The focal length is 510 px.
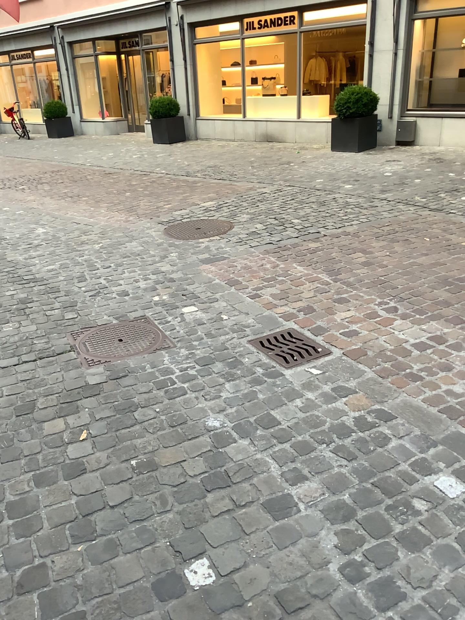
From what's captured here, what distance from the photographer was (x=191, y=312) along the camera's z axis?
3.34 metres

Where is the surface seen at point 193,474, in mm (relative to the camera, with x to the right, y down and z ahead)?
(-139, 633, 1897)

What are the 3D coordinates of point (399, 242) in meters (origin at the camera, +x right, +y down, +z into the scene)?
(1.44, -0.52, 4.40)

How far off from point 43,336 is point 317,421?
68.5 inches

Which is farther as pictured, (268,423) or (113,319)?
(113,319)

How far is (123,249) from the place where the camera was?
4719mm

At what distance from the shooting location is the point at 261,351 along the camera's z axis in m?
2.80

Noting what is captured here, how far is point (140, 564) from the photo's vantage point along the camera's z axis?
1531 millimetres

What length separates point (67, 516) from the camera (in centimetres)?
172

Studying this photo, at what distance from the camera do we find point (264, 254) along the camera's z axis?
4391 mm

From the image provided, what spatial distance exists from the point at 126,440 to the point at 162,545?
0.58 metres

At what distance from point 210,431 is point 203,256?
8.10 ft

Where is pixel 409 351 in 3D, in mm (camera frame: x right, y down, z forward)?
(919, 248, 2658)

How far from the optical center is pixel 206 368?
2646mm

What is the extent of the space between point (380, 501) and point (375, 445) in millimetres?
295

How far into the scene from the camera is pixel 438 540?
5.12 feet

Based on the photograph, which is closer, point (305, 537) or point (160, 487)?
point (305, 537)

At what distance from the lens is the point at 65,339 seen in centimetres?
300

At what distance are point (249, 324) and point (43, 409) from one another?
4.25 ft

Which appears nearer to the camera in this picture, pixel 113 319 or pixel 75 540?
pixel 75 540

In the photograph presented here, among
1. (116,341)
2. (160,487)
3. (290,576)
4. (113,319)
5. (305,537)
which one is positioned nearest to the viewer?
(290,576)

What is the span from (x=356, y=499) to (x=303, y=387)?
74 centimetres

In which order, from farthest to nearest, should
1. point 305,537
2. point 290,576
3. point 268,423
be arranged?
point 268,423 → point 305,537 → point 290,576
